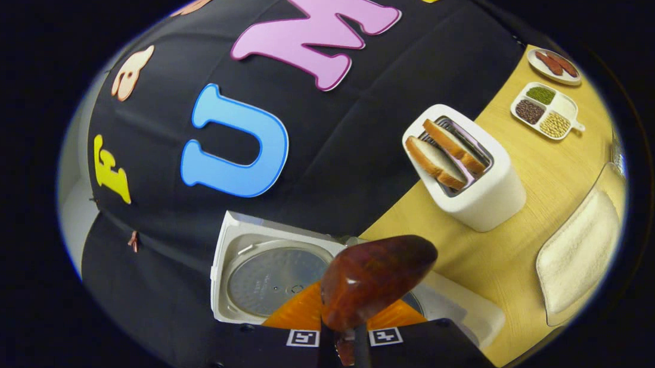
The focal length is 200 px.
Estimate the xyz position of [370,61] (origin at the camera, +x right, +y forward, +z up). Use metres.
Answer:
(0.099, 0.375, 0.351)

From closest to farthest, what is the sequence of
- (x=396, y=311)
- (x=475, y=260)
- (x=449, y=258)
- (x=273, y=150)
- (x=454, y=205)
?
1. (x=396, y=311)
2. (x=454, y=205)
3. (x=475, y=260)
4. (x=449, y=258)
5. (x=273, y=150)

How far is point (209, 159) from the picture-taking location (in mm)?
454

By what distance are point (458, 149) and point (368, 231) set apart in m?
0.510

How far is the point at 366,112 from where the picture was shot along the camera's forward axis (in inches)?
18.13

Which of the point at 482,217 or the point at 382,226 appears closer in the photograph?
the point at 482,217

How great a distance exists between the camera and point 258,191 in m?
0.520

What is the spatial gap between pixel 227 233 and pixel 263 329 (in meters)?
0.163

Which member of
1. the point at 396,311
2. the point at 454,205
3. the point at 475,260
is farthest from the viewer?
the point at 475,260

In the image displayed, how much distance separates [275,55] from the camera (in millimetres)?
351

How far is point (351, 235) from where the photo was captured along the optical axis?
651 mm

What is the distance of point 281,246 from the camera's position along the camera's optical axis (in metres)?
0.242

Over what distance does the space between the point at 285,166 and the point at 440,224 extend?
43.4 cm

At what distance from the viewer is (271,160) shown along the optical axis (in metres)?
0.488

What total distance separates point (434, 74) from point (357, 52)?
0.738ft

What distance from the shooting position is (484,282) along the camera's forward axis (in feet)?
0.732

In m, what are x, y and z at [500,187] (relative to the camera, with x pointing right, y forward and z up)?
(0.221, 0.171, -0.001)

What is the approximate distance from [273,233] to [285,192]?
31.7 centimetres

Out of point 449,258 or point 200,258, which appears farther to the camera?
point 200,258

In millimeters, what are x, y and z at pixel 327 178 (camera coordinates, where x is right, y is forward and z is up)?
(0, 543, 16)

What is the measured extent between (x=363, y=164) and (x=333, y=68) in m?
0.313

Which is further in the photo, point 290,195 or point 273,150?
point 290,195

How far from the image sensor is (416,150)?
0.256m
